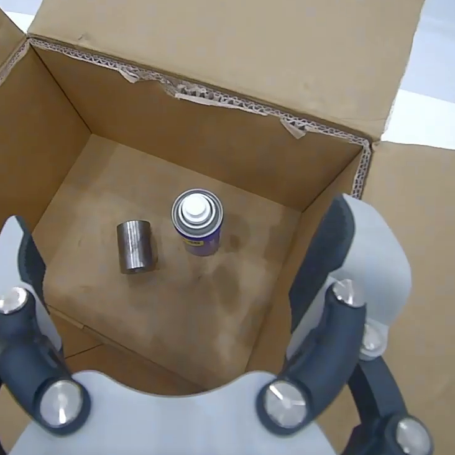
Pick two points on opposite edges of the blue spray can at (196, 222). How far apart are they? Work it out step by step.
True size ≈ 4.1 cm
Edge pixels: (172, 222), (222, 222)
Size in the image = 222 − 172 = 50 px
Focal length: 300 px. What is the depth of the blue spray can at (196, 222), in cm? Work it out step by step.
Distance from the camera = focal length × true size / size in the image = 300 × 4.1 / 50 = 24.6 cm
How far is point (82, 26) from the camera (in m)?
0.258
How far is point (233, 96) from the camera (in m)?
0.228
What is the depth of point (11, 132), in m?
0.287
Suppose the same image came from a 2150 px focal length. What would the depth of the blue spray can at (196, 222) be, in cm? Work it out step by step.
Distance from the camera = focal length × true size / size in the image = 2150 × 4.1 / 50 = 176.3 cm
